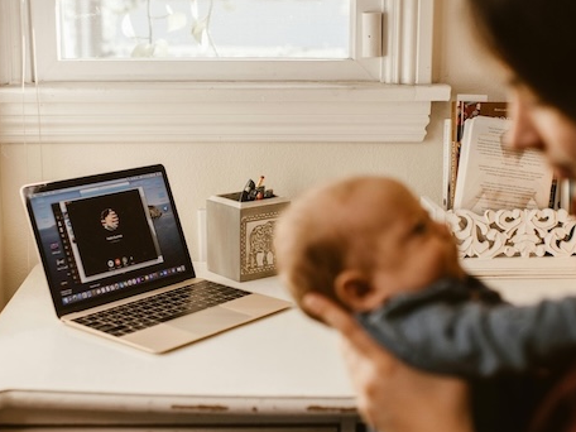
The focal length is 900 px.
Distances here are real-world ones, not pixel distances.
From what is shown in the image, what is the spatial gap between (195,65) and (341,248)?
95cm

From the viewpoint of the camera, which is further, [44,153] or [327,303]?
[44,153]

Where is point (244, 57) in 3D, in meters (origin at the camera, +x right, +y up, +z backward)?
(-0.09, 0.32, -1.83)

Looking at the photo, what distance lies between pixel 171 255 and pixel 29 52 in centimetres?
51

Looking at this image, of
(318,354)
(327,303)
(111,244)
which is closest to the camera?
(327,303)

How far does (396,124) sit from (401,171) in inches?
4.0

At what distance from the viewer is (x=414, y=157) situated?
6.04 feet

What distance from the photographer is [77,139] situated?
5.90ft

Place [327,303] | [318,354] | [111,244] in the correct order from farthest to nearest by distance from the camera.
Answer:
1. [111,244]
2. [318,354]
3. [327,303]

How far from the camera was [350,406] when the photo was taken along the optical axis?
1.16 meters

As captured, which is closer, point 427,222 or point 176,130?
point 427,222

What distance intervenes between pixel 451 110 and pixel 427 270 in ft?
2.97

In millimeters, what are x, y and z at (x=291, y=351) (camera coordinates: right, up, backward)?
(5, -199, -1318)

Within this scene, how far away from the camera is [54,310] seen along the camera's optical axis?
1475mm

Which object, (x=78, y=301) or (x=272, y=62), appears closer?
(x=78, y=301)

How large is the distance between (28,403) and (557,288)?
0.94m

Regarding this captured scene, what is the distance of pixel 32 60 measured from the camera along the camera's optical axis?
1777 mm

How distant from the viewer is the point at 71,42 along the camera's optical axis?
1829 mm

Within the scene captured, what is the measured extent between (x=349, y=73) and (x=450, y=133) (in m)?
0.23

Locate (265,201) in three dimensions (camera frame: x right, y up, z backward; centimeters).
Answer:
(-4, 3, -166)

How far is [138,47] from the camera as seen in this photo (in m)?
1.83

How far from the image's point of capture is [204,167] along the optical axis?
1831 millimetres

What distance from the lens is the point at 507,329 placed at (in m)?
0.78
